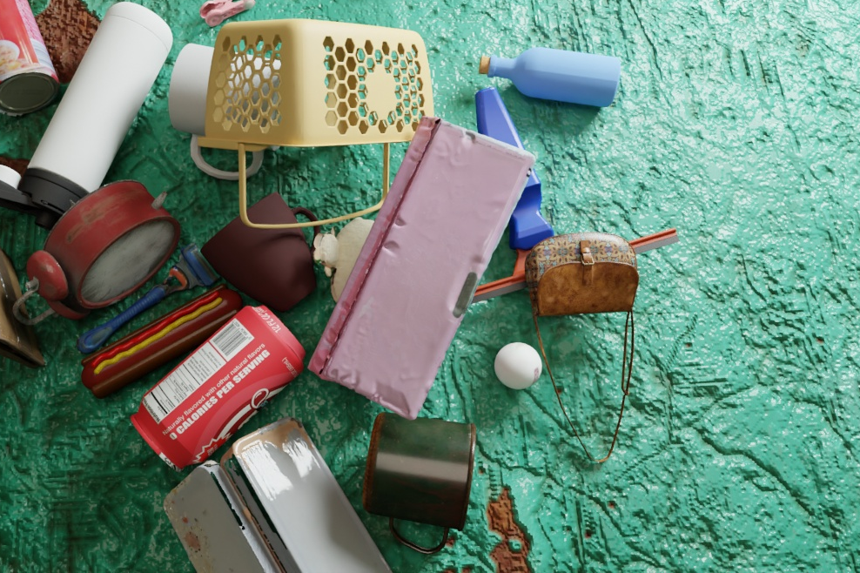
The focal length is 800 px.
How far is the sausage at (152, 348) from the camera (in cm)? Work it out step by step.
Opposite edges: (83, 384), (241, 297)
True span across the view ≈ 15.9 cm
Span in pixels = sqrt((241 - 83)^2 + (384 - 297)^2) = 180 px
Distance from the camera = focal length * true span / span in pixels = 800 * 15.9 / 180 = 70.7 cm
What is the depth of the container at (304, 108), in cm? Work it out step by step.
Opposite edges: (204, 111), (434, 111)
True span across the view ≈ 19.6 cm
Span in pixels = 434 - 204 = 230 px
Distance from the camera = focal length * true span / span in pixels = 800 * 19.6 / 230 = 68.2 cm
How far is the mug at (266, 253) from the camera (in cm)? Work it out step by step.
Opposite edges: (234, 287), (317, 218)
True span across the view ≈ 9.6 cm
Span in pixels = sqrt((317 - 234)^2 + (287 - 218)^2) = 108 px
Distance from the camera = focal length * true span / span in pixels = 800 * 9.6 / 108 = 71.1 cm
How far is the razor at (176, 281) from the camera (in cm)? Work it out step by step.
Opposite edges: (76, 345), (207, 261)
True span across the view ≈ 14.2 cm
Span in pixels = sqrt((207 - 76)^2 + (345 - 261)^2) = 156 px
Distance from the camera = focal length * true span / span in pixels = 800 * 14.2 / 156 = 72.8 cm
